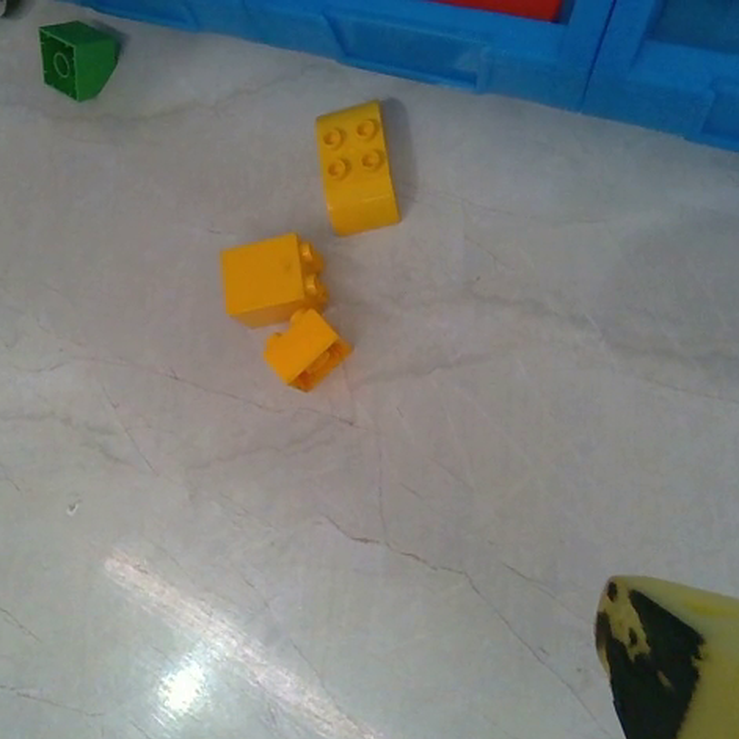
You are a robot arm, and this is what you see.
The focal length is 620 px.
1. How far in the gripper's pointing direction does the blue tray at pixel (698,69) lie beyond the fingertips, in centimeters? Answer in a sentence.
The forward offset of the blue tray at pixel (698,69) from the gripper's fingertips along the gripper's axis is 17.0 cm.
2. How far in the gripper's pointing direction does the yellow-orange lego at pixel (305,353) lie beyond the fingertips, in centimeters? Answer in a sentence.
The forward offset of the yellow-orange lego at pixel (305,353) from the gripper's fingertips along the gripper's axis is 17.9 cm.
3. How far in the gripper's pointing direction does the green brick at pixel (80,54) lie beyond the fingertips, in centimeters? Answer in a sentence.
The forward offset of the green brick at pixel (80,54) from the gripper's fingertips along the gripper's axis is 31.6 cm.
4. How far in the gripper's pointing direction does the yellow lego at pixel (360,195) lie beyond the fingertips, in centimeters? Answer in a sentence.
The forward offset of the yellow lego at pixel (360,195) from the gripper's fingertips along the gripper's axis is 22.5 cm.
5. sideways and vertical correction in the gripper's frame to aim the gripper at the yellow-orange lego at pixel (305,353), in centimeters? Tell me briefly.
Move 0.8 cm to the right and 3.7 cm down.
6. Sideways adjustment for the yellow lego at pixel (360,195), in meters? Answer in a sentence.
Measured sideways from the fingers, the position of the yellow lego at pixel (360,195) is 0.034 m to the right.
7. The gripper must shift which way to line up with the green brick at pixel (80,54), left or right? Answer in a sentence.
With the gripper as reference, the green brick at pixel (80,54) sits to the left.
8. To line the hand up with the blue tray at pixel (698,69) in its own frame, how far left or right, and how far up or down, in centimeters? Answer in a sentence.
The gripper should go 14.3 cm to the right and 7.5 cm up.
